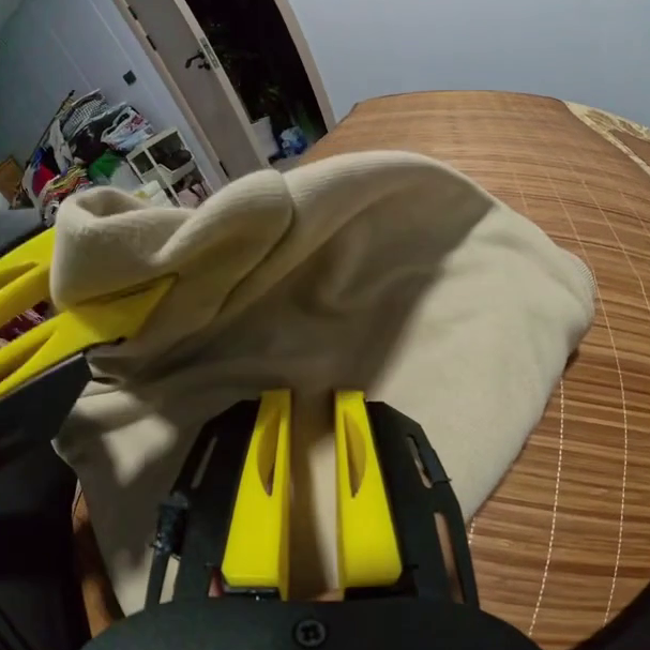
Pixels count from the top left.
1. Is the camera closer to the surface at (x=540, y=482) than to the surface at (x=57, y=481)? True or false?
true
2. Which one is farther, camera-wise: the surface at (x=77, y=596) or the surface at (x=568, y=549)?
the surface at (x=77, y=596)
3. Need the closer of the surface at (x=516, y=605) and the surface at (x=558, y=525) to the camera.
the surface at (x=516, y=605)
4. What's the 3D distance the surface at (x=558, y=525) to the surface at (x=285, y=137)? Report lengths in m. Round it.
3.50 meters
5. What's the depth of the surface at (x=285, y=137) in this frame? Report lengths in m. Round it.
2.88 meters
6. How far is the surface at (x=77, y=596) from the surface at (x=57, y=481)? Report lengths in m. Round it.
0.13 meters
